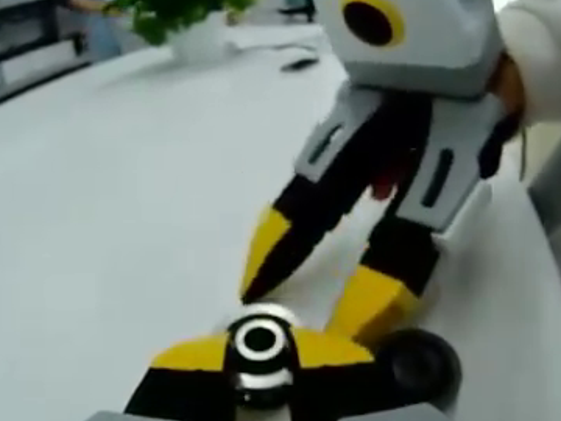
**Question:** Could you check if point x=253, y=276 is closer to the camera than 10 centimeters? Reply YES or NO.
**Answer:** NO.

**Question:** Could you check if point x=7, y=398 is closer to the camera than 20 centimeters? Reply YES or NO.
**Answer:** YES.

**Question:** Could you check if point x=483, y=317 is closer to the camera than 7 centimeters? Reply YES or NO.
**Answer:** NO.

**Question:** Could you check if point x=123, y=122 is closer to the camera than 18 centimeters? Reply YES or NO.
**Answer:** NO.

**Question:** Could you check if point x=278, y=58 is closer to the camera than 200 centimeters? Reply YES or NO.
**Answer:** YES.

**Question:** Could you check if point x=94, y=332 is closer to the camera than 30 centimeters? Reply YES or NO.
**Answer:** YES.

